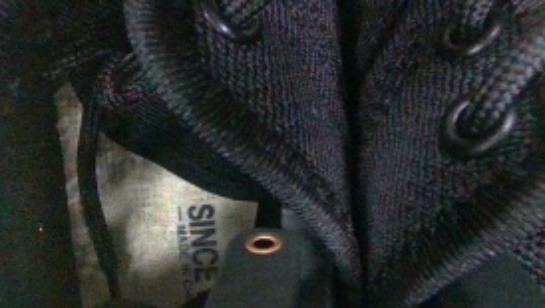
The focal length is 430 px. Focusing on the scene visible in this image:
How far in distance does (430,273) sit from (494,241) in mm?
11

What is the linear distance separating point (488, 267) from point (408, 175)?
0.065 ft

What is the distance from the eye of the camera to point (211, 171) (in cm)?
10.2

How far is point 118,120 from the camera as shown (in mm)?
102

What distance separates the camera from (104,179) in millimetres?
110

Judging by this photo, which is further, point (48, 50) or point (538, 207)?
point (48, 50)

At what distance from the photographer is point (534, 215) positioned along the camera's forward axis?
0.196 feet

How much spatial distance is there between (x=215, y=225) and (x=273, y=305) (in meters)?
0.047

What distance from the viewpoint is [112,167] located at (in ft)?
0.358

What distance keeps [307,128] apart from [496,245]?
0.037 meters

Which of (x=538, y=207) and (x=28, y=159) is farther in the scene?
(x=28, y=159)

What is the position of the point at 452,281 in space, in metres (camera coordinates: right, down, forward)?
(0.028, 0.020, 0.065)

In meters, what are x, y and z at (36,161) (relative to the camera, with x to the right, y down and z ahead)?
(-0.050, 0.002, 0.095)

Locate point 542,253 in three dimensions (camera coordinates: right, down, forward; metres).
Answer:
(0.050, 0.019, 0.077)

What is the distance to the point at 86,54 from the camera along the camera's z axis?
0.098m

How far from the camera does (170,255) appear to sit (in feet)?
0.356

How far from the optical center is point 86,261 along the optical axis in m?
0.108

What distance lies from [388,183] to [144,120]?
2.24 inches

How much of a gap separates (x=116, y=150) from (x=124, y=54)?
0.024 m

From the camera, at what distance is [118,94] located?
3.94 inches
